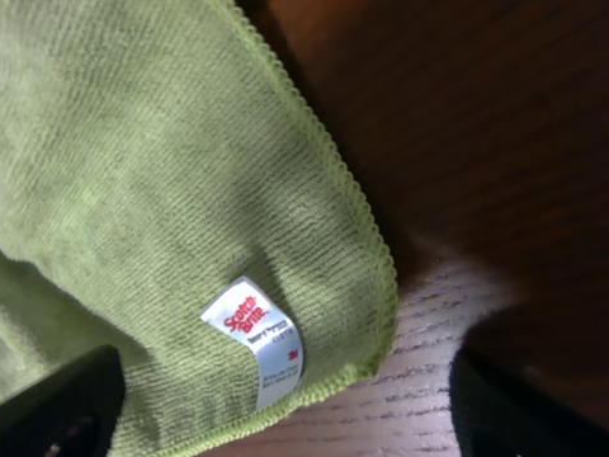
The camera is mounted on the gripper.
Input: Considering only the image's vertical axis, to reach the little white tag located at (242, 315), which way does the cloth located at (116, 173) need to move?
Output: Down.
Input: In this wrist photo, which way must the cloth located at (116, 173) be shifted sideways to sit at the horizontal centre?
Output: Right.
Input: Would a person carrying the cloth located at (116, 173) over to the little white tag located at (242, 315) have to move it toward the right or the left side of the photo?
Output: Right.
